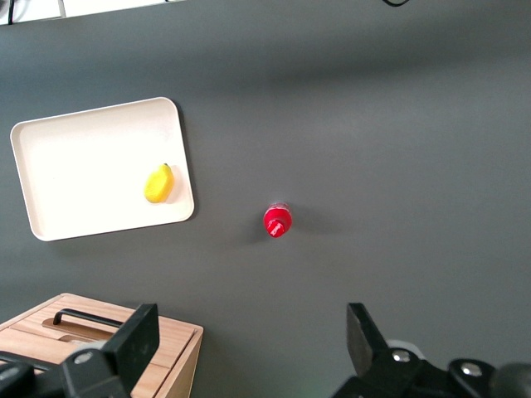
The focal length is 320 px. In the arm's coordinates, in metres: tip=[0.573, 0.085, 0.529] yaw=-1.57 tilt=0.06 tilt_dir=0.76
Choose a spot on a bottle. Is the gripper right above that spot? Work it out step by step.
Bottle: at (277, 217)
Where the gripper would land: (275, 206)
Error right in the picture ≈ 0.005 m
Error up in the picture ≈ -0.013 m
Picture right, in the arm's axes = (cos(yaw), sin(yaw)) = (cos(-1.57), sin(-1.57)) = (0.001, -1.000)
Picture up, in the arm's axes = (-sin(yaw), cos(yaw)) = (1.000, 0.001)
Move = error right × picture right + error up × picture up = 0.005 × (0.001, -1.000) + (-0.013) × (1.000, 0.001) = (-0.013, -0.005) m
Goal = tip + move = (0.573, 0.085) + (-0.013, -0.005) = (0.560, 0.080) m
Distance to move = √((-0.013)² + (-0.005)²) = 0.014 m
Lined up (within 0.02 m)? 0.014 < 0.02, so yes
